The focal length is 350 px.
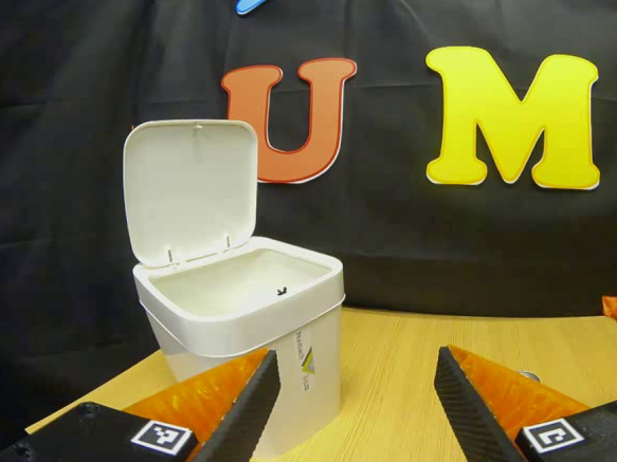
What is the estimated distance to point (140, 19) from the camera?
0.682 meters

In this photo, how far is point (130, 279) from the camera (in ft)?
2.760

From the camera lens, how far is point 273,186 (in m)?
0.749

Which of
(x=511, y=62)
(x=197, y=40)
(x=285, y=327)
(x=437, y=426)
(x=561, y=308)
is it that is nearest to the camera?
(x=285, y=327)

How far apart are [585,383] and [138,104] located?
120.2 centimetres

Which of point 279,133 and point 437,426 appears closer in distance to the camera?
point 437,426

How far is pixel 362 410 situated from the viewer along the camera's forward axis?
1.504ft

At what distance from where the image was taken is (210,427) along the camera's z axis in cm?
8.6

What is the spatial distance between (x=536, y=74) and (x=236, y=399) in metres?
0.713

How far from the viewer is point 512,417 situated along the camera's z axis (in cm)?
7.7

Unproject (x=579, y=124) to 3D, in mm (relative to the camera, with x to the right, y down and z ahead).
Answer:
(505, -230, 458)

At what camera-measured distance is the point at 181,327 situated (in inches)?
10.93

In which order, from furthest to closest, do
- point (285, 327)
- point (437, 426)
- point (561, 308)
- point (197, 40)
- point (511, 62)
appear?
point (197, 40) > point (561, 308) > point (511, 62) > point (437, 426) > point (285, 327)

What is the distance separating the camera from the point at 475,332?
0.620 meters

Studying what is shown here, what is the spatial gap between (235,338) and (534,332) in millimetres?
622

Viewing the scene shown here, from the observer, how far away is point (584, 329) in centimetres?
53.3

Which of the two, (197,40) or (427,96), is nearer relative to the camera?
(427,96)

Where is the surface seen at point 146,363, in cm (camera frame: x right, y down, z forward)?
(-32.6, 29.1, 56.3)

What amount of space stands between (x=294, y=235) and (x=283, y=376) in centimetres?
45.4

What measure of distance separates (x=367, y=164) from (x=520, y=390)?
60.5cm

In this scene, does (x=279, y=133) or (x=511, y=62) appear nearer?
(x=511, y=62)

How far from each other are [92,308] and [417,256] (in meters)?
0.845

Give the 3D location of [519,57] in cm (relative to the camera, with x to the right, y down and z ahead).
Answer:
(39.3, -38.4, 47.8)
